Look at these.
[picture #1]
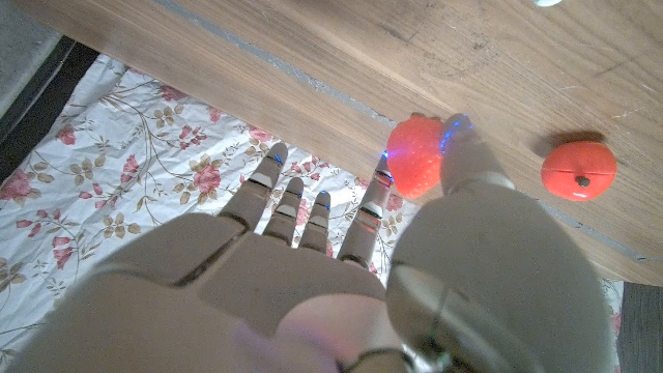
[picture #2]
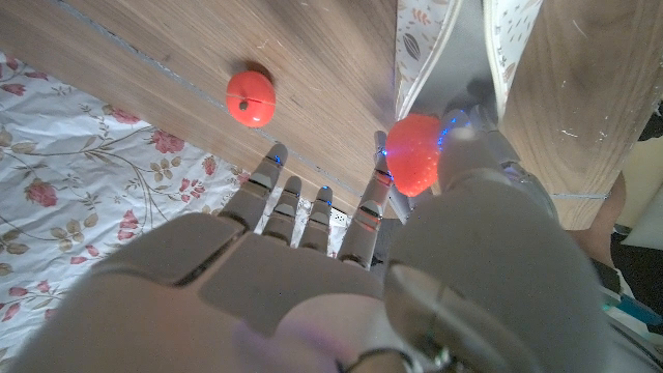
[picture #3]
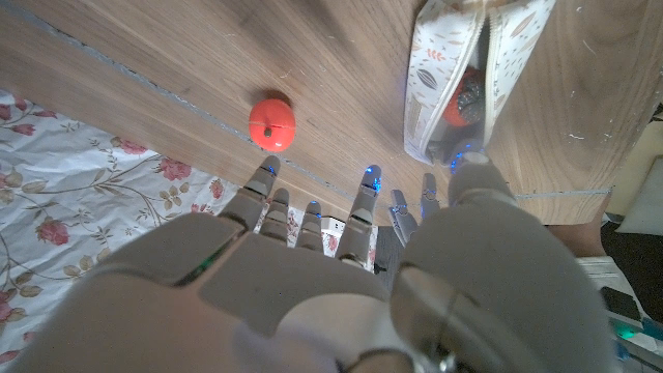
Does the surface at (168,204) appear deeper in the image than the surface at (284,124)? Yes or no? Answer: Yes
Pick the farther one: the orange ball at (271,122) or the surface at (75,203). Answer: The surface at (75,203)
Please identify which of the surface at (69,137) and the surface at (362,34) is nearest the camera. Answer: The surface at (362,34)
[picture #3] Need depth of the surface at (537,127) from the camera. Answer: 26.8 cm
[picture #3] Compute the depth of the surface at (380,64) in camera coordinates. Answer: 22.1 cm
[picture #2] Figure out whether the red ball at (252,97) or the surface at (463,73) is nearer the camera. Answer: The surface at (463,73)
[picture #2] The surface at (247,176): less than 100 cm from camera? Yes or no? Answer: Yes
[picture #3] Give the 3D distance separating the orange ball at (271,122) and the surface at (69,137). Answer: 43.6 cm
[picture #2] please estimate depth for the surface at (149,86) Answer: 36.6 cm
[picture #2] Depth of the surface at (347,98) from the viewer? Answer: 28.6 cm
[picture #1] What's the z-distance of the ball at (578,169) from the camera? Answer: 23.4 cm
